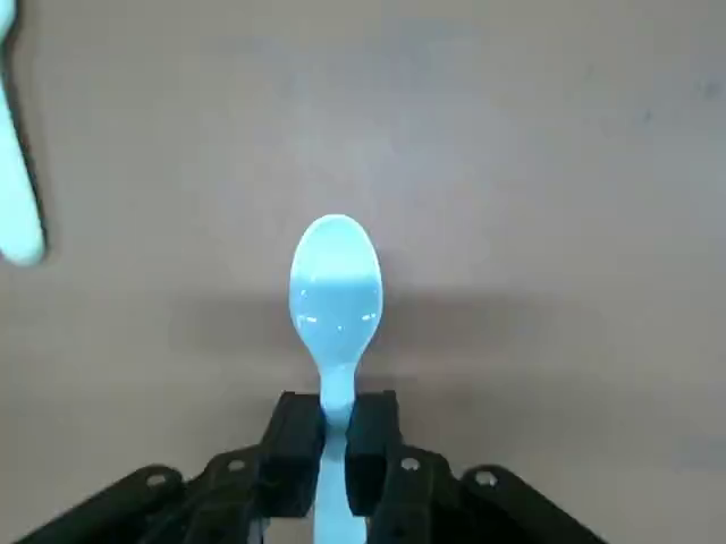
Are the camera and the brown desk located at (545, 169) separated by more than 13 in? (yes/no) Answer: No.
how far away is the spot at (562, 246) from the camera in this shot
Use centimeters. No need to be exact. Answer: Around 22 cm.
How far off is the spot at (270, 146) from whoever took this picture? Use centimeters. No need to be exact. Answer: Around 22 cm.
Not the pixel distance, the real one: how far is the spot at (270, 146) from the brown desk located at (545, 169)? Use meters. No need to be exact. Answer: Around 0.14 m.
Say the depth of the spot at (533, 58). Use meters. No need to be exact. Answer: Around 0.21 m.
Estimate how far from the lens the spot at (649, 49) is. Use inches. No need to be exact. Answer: Around 8 in.
